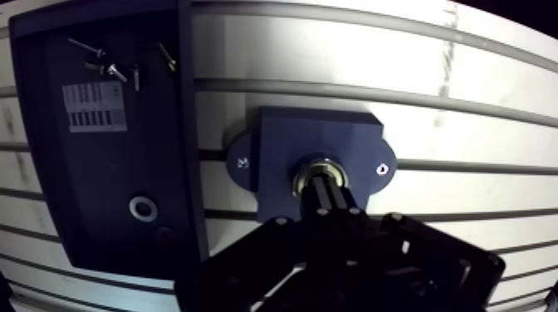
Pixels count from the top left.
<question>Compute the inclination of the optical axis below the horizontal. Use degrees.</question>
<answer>Roughly 65°</answer>
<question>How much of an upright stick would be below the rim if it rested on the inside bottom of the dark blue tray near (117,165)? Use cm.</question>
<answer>Roughly 2.6 cm</answer>
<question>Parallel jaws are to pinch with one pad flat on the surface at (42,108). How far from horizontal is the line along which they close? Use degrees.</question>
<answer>Roughly 18°</answer>
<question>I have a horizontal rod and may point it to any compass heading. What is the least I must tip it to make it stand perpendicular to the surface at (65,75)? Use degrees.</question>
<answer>Roughly 90°</answer>
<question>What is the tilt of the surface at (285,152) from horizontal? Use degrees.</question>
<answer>Roughly 2°</answer>
